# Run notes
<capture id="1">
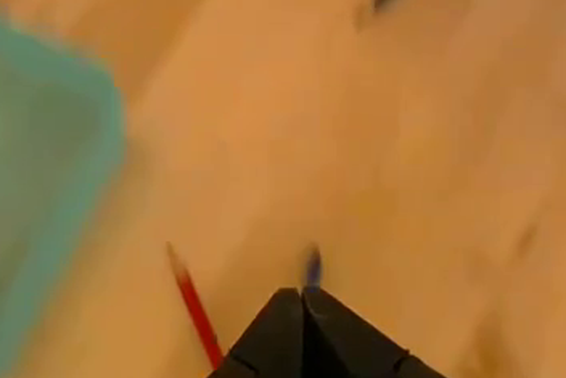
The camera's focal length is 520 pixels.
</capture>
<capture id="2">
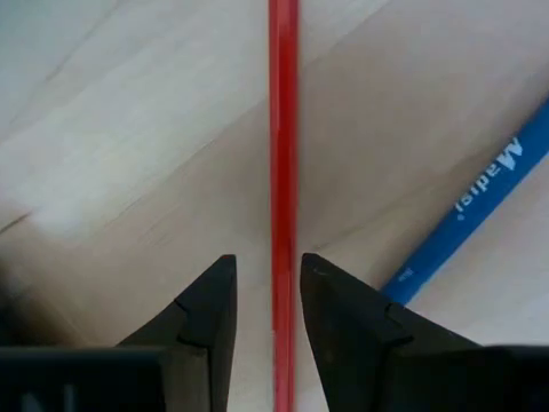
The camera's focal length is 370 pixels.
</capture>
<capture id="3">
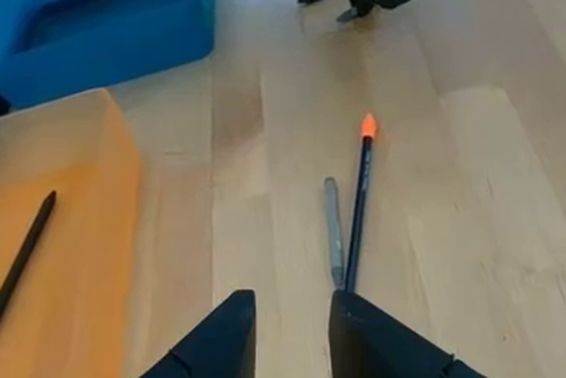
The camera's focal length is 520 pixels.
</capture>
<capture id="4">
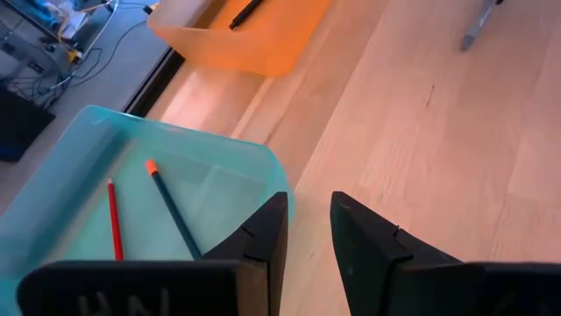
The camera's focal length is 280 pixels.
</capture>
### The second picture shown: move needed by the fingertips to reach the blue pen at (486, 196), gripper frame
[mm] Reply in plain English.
Shift 57 millimeters right, 26 millimeters up and 4 millimeters back.

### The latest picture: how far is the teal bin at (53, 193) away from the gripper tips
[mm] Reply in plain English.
About 320 millimeters straight-line.

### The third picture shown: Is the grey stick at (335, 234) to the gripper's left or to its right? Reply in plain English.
right

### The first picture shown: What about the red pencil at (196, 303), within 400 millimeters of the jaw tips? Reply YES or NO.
YES

